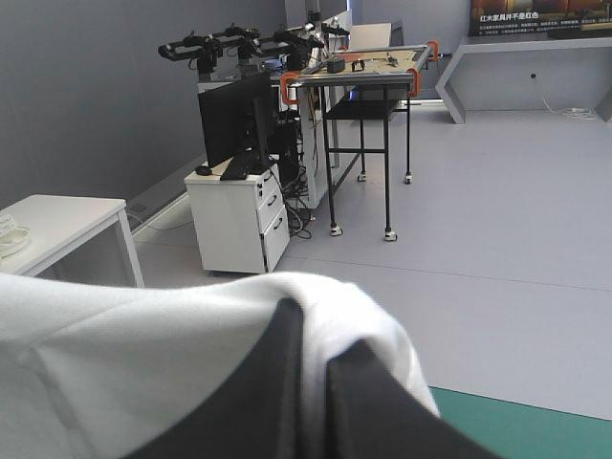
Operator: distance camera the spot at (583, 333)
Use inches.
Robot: About 72.0in.
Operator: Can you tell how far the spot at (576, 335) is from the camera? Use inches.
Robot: About 71.7in.
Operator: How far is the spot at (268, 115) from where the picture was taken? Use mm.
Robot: About 2415mm.
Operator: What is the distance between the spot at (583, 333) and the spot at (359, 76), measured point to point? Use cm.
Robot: About 147.4cm.
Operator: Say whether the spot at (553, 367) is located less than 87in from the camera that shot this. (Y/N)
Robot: Y.
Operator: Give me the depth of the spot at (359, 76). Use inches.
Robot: About 92.1in.
